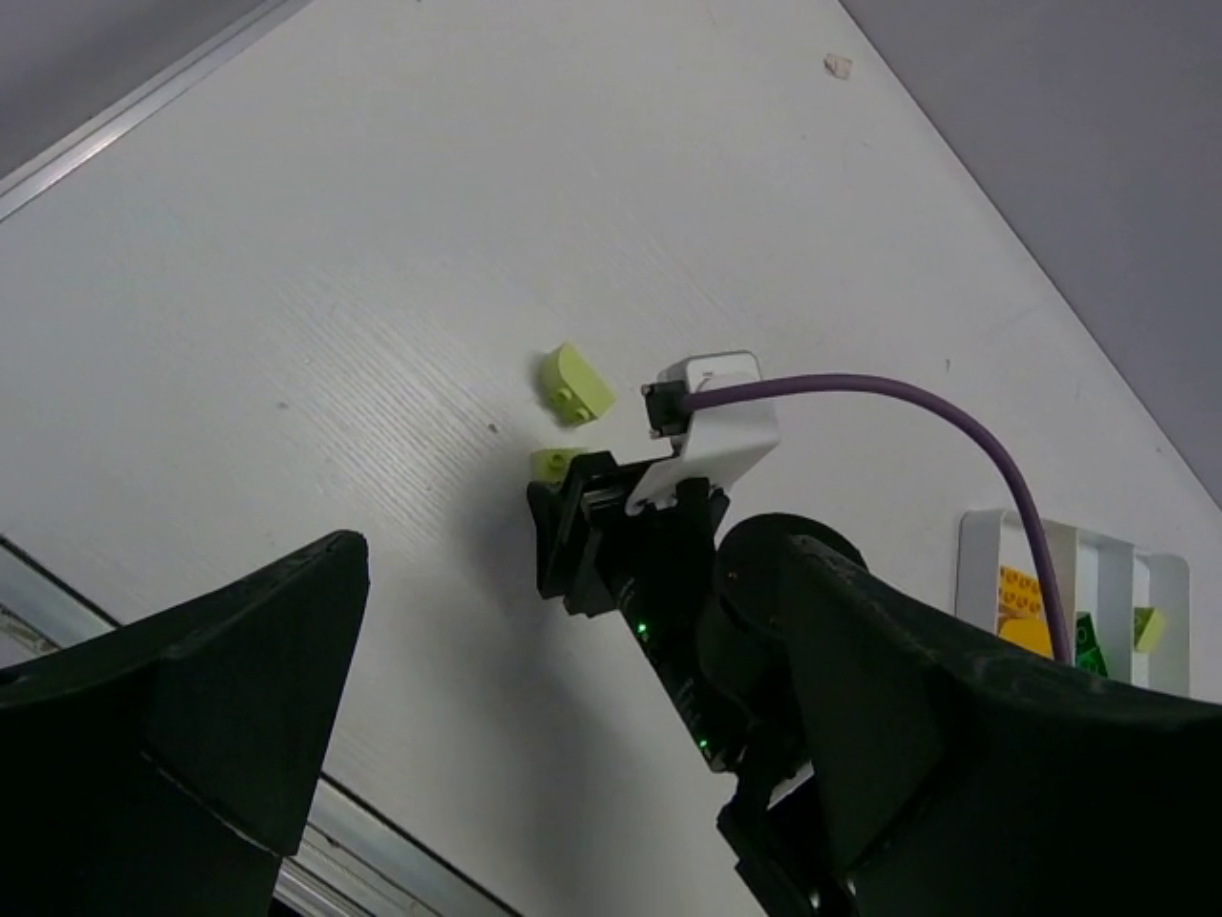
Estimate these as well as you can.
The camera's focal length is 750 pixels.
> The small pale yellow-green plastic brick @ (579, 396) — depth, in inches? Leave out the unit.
17.9
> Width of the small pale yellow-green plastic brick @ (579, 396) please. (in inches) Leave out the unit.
1.9
